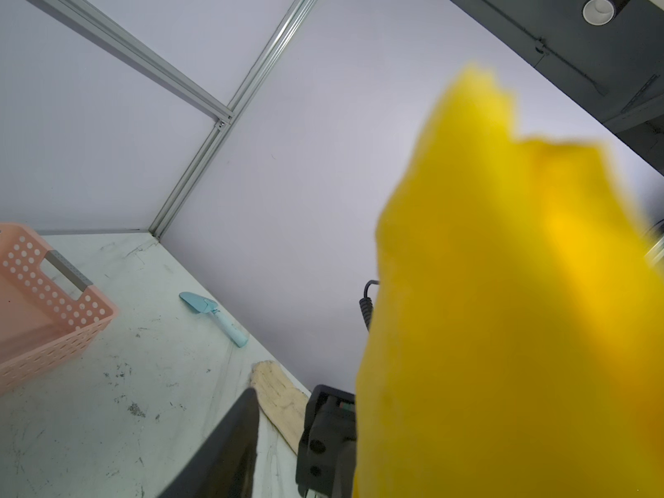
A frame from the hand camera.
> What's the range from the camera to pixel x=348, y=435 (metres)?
0.072
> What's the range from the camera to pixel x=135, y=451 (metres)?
0.396
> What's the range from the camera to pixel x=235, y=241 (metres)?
0.840
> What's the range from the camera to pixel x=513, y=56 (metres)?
0.655
